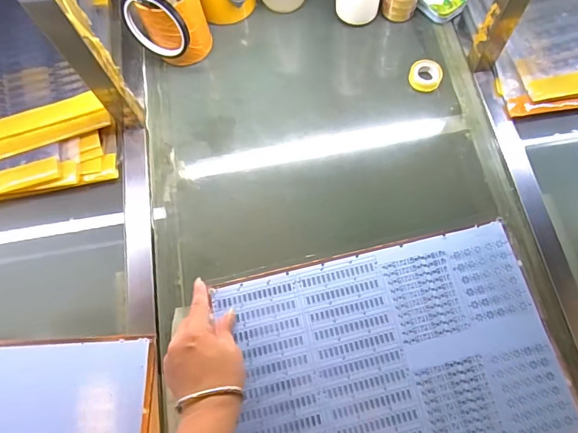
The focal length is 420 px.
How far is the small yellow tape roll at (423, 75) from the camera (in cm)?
59.9
